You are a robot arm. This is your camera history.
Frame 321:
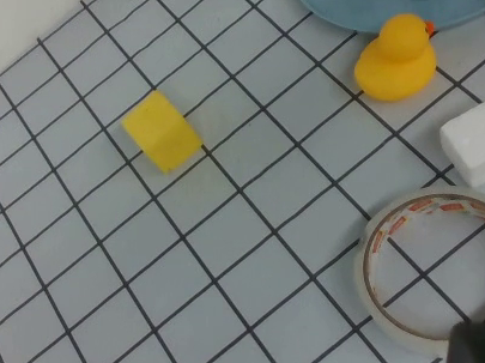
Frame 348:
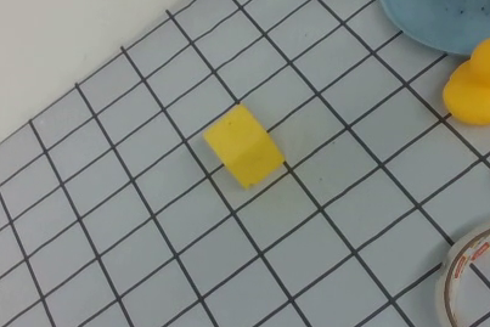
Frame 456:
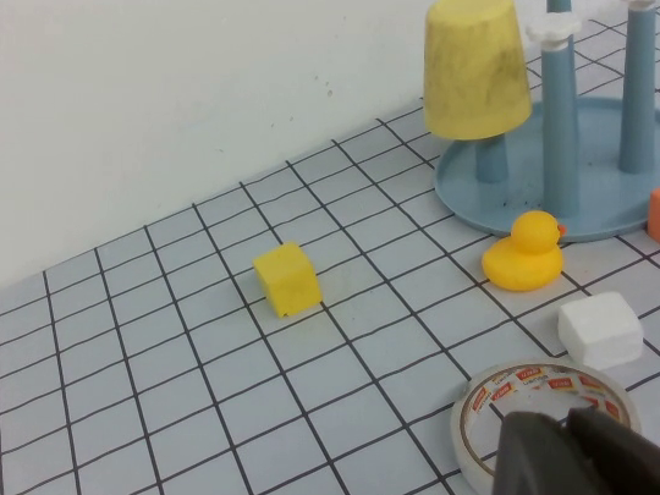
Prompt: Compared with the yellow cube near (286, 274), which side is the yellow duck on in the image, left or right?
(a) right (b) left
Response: (a)

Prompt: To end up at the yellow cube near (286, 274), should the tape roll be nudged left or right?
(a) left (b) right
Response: (a)

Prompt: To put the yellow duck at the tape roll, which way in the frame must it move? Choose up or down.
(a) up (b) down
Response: (b)

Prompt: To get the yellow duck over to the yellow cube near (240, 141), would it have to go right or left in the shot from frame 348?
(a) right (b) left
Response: (b)

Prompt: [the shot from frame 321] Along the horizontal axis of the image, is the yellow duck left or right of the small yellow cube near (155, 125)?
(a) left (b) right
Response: (b)

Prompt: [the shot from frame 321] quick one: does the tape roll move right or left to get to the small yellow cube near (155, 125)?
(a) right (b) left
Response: (b)

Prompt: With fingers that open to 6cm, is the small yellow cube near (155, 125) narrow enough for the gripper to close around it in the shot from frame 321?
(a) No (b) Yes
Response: (b)

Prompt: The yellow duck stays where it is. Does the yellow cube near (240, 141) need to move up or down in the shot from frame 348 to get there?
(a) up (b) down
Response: (a)

